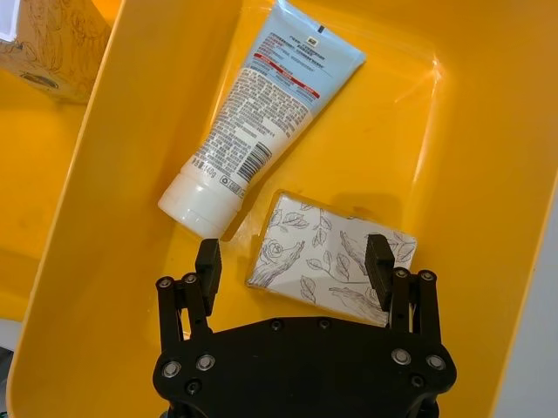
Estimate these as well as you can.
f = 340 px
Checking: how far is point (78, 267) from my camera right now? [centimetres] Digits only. 16.4
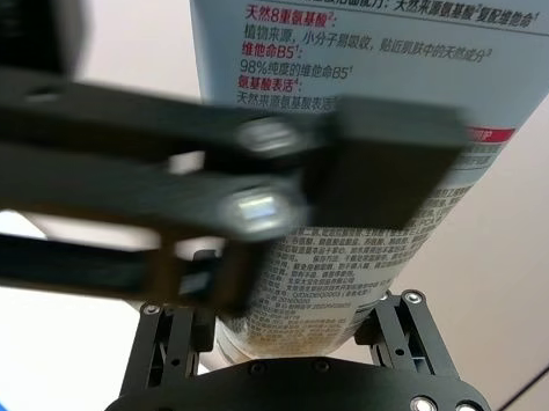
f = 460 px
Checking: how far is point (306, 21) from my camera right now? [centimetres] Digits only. 6.6
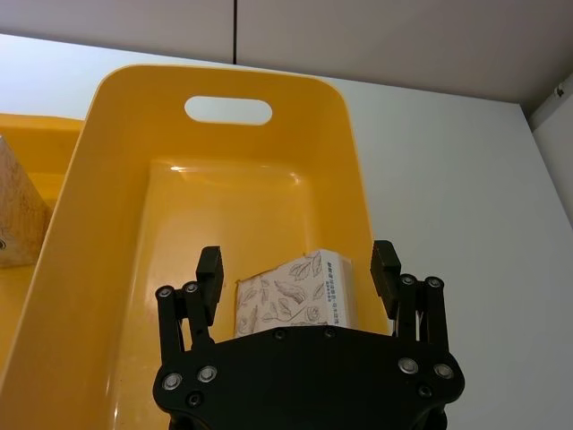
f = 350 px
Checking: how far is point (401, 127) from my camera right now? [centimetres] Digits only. 47.9
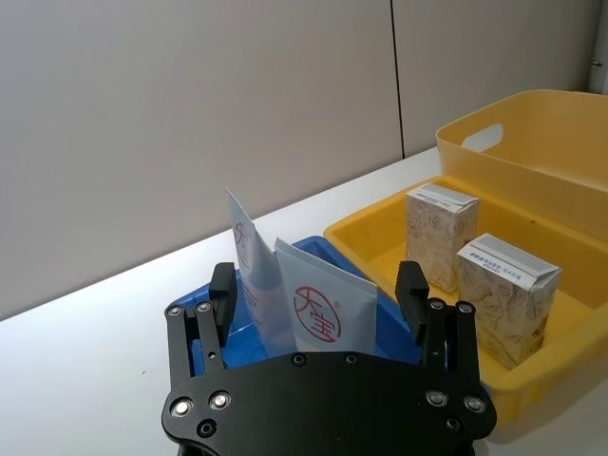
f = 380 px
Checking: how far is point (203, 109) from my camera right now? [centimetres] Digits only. 49.2
